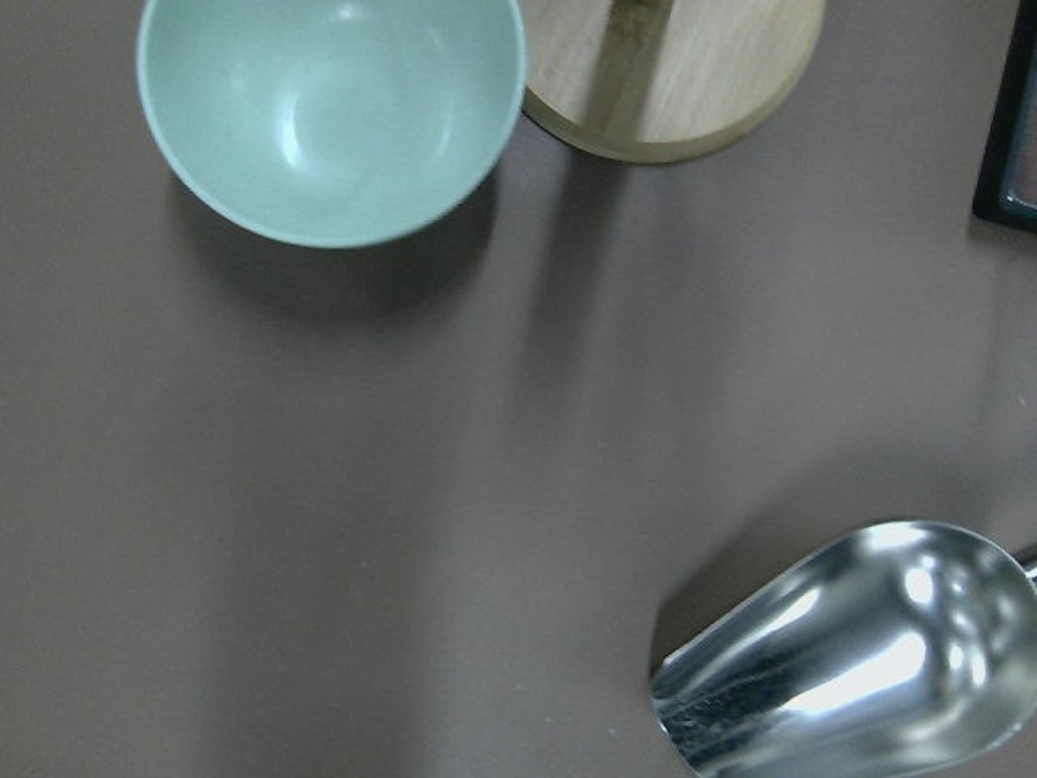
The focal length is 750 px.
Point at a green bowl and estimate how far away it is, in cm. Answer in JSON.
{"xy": [332, 122], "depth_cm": 31.2}
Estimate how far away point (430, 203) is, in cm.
28.7
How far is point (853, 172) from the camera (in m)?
0.324
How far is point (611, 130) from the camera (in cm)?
31.2
